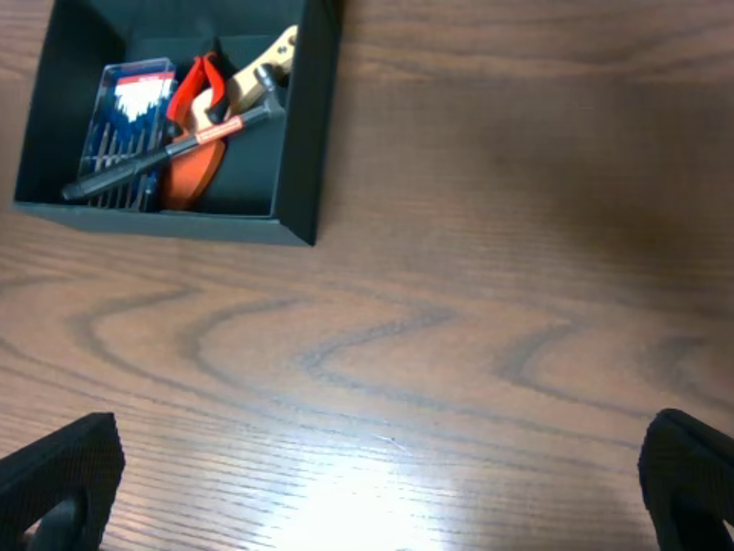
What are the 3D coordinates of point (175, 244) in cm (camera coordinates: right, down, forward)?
(-15.3, -2.5, 38.9)

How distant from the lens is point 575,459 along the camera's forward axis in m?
0.318

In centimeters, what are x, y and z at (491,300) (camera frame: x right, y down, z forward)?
(8.5, 1.7, 34.4)

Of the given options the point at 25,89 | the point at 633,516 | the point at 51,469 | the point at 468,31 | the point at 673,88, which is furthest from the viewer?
the point at 25,89

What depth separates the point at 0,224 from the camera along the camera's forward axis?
0.420 meters

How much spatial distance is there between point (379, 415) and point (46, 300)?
0.289 metres

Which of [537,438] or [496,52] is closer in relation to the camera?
[537,438]

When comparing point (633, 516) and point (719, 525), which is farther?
point (633, 516)

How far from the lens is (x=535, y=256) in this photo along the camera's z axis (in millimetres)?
344

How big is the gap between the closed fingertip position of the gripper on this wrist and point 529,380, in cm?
26.3

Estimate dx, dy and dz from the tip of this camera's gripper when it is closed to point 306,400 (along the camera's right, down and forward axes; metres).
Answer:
(-0.040, 0.054, 0.257)

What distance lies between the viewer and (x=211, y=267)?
0.381 metres

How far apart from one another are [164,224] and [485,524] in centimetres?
29.0

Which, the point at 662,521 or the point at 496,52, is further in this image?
the point at 496,52

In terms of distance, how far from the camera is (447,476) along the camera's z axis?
12.94 inches

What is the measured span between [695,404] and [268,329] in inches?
11.24

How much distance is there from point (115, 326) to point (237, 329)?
0.103m

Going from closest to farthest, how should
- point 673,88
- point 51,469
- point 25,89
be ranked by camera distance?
1. point 51,469
2. point 673,88
3. point 25,89

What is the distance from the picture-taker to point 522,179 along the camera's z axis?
35.5 cm

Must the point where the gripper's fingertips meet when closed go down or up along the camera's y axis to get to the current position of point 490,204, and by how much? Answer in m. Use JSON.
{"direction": "up", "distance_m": 0.085}

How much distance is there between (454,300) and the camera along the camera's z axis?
0.348m

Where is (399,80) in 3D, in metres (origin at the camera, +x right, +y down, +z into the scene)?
(0.025, -0.151, 0.384)

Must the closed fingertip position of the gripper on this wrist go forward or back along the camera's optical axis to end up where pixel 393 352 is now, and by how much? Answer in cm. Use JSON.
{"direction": "forward", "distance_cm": 25.3}

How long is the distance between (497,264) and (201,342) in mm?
225

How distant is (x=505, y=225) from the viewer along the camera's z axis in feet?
1.153

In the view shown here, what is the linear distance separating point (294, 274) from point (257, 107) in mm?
128

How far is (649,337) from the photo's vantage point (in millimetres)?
324
